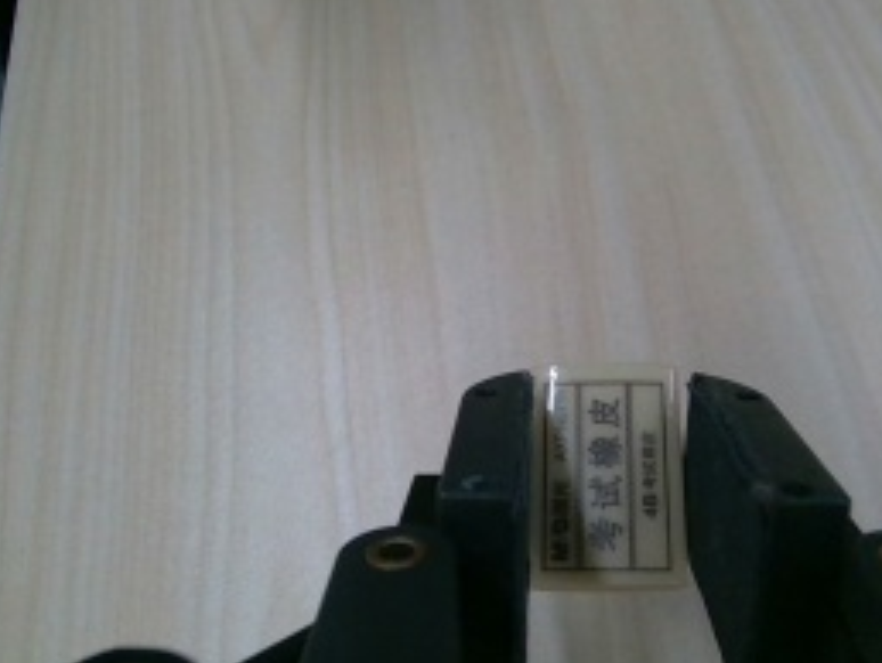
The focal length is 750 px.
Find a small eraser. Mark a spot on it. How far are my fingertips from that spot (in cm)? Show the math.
Where the fingertips would meet: pixel (594, 422), depth ~ 11.2 cm
Small eraser: pixel (610, 531), depth ~ 8.8 cm
Forward = object depth - fingertip depth = 8.8 - 11.2 = -2.4 cm
Right of the fingertips ~ 0.0 cm
Down from the fingertips ~ 1.1 cm
Total distance = sqrt(forward**2 + right**2 + down**2) = sqrt((-2.4)**2 + 0.0**2 + 1.1**2) = 2.6 cm
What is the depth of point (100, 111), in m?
0.192
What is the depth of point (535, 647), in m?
0.139
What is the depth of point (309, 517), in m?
0.150
